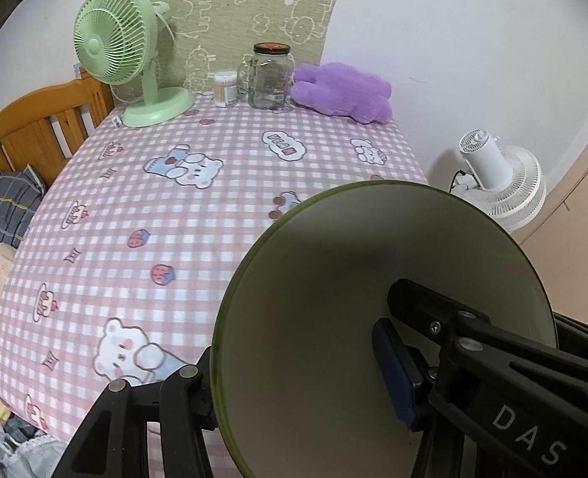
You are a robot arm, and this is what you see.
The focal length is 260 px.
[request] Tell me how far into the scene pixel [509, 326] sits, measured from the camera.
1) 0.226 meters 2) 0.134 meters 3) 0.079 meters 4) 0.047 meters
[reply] 3
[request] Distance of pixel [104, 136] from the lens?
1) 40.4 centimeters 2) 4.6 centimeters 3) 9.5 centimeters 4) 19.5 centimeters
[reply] 1
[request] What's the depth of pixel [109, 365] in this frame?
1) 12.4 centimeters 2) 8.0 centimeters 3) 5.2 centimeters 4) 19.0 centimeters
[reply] 4
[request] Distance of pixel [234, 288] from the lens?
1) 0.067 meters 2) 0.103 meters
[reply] 1
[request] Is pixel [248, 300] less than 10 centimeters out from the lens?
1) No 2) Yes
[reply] 2
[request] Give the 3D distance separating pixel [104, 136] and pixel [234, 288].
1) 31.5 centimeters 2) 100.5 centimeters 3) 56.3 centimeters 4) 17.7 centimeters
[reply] 3
